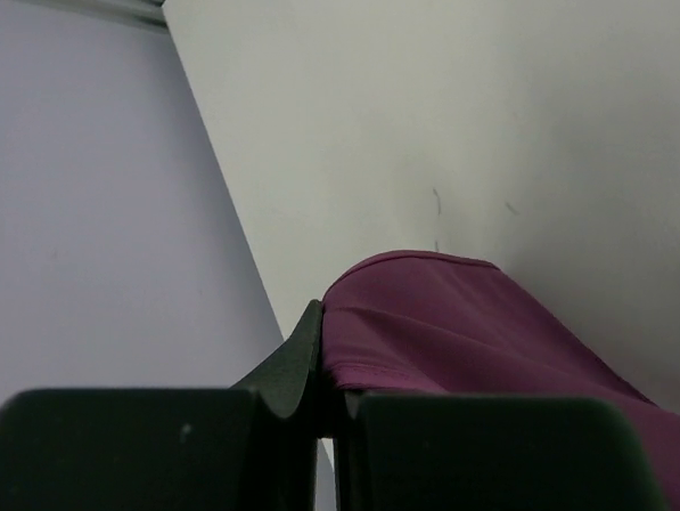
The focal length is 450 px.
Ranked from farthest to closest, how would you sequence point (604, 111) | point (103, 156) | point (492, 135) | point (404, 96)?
1. point (103, 156)
2. point (404, 96)
3. point (492, 135)
4. point (604, 111)

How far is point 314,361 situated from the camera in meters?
0.09

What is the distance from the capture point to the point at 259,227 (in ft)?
1.50

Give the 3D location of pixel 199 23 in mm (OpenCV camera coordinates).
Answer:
(-147, -242, 462)

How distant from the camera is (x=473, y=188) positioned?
0.31 meters

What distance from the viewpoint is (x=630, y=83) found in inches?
9.55

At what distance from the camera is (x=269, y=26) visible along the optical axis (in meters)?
0.40

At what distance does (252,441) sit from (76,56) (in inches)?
20.82

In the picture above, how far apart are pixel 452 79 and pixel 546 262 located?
0.14 metres

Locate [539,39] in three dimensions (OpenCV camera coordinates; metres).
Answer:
(0.119, -0.129, 0.267)

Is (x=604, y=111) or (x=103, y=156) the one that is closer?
(x=604, y=111)

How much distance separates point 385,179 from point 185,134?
27.5 centimetres

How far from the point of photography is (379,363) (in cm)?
9.3

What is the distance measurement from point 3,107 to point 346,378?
439 millimetres

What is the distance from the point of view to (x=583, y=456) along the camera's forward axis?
0.102 ft

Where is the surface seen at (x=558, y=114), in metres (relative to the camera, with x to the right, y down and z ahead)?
(0.131, -0.084, 0.267)

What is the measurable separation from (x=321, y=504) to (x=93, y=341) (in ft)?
1.16

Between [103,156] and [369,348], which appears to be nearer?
[369,348]

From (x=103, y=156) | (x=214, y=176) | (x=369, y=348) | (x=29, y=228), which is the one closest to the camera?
(x=369, y=348)

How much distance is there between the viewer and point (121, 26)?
0.49m

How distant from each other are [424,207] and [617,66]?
14.4 centimetres

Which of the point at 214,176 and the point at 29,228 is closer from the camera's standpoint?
the point at 29,228

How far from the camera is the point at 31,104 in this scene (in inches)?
15.54
